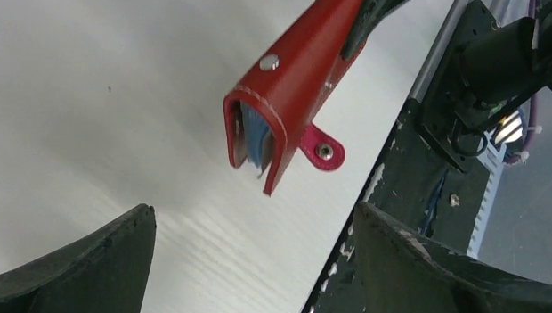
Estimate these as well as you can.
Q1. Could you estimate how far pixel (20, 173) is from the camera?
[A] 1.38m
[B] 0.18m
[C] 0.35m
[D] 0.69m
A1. B

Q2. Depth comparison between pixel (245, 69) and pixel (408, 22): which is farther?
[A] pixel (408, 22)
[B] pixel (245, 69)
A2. A

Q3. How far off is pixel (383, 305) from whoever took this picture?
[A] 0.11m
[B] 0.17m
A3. A

